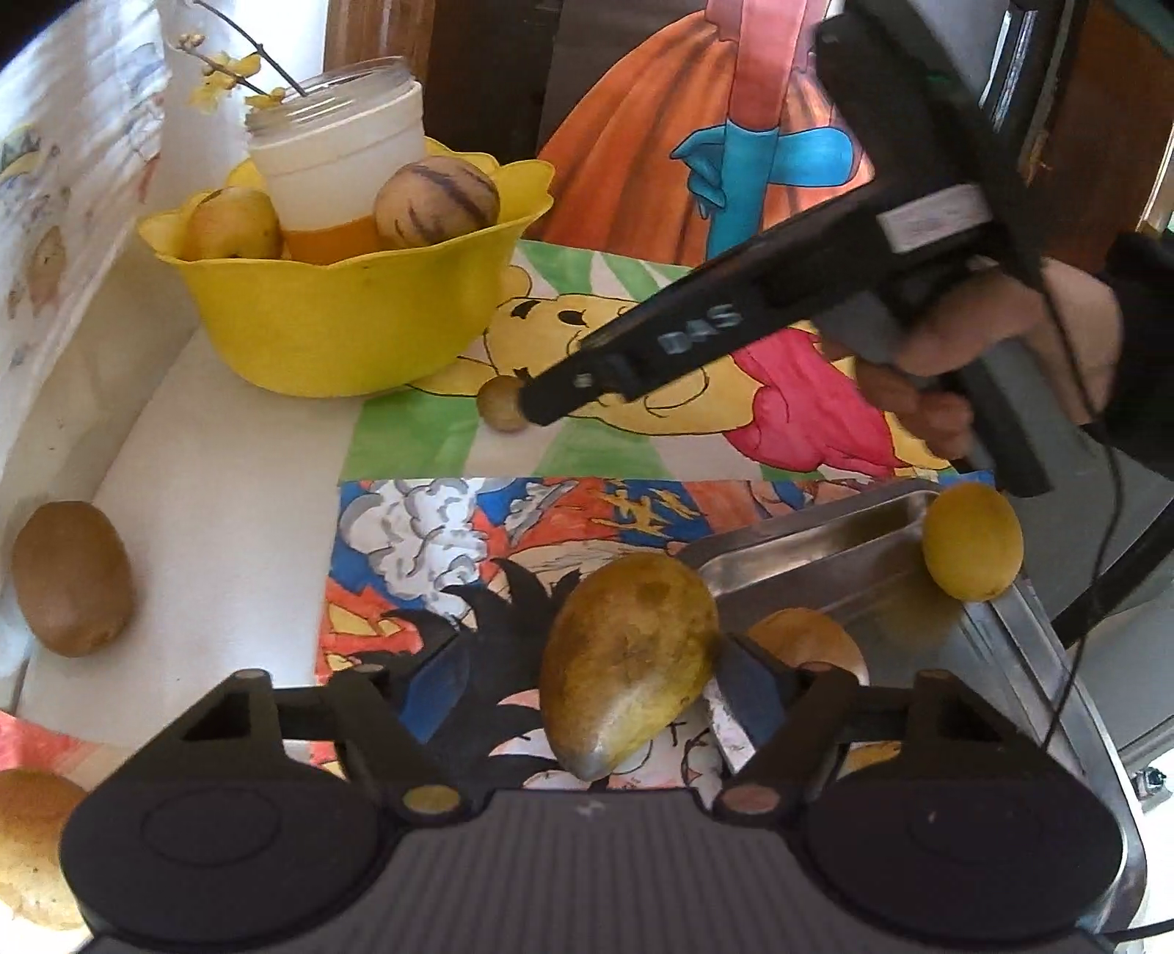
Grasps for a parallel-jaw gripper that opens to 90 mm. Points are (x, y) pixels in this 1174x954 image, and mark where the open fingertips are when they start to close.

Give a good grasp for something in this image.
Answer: [[522, 618], [718, 727]]

